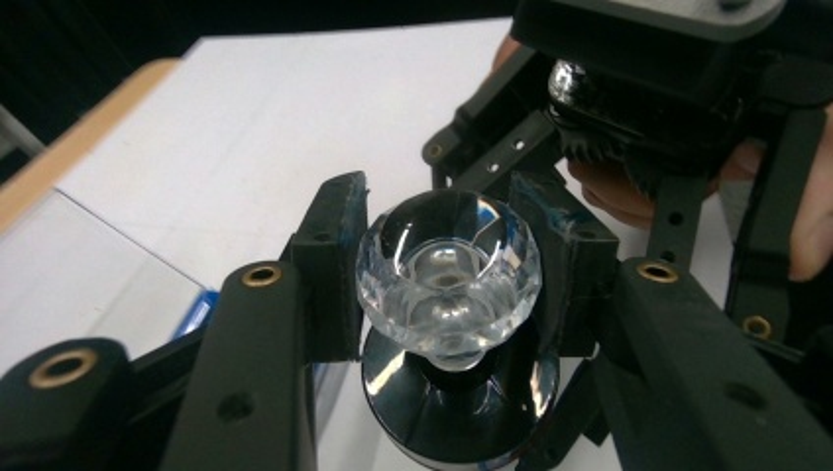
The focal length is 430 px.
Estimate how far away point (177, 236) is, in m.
0.29
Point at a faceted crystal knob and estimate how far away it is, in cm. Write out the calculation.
Position in the image: (448, 260)
Edges: (388, 214), (509, 334)
Size in pixels = √((509 − 388)² + (334 − 214)²) = 170 px
Physical size ≈ 3.4 cm
Depth = focal length × physical size ÷ size in pixels = 430 × 3.4 ÷ 170 = 8.6 cm
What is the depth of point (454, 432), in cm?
9.6
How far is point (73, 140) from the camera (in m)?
0.44
